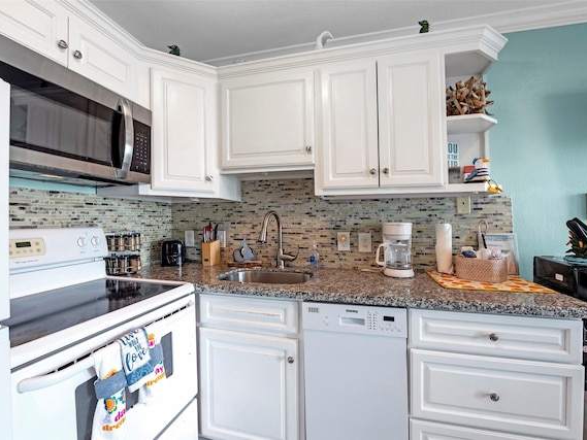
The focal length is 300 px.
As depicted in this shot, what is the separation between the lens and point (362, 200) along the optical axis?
1861 millimetres

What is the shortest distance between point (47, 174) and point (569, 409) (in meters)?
2.17

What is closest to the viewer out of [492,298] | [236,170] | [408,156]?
[492,298]

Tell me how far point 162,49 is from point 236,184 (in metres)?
1.04

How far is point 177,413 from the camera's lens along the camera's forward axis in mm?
1283

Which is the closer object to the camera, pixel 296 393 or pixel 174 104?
pixel 296 393

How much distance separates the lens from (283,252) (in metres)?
1.98

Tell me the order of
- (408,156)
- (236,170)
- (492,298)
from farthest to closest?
(236,170)
(408,156)
(492,298)

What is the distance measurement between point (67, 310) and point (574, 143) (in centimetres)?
248

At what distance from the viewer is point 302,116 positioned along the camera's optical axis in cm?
166

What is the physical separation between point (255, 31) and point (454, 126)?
1290mm

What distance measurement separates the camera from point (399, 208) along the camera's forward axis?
71.0 inches

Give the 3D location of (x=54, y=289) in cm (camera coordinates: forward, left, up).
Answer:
(138, 110, -32)

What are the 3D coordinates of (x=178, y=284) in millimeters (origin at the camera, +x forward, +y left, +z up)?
(1430, 546, -310)

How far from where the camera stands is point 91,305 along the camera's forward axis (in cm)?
115

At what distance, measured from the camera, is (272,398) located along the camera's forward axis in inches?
53.4

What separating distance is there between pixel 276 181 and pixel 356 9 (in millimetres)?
1074

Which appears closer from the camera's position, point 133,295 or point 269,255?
point 133,295

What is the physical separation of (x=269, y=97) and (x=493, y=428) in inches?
71.6

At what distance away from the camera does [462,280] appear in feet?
4.73

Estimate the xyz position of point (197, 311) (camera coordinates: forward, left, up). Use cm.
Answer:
(148, 47, -45)

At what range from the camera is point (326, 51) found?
1.61 metres

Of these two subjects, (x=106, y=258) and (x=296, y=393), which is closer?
(x=296, y=393)
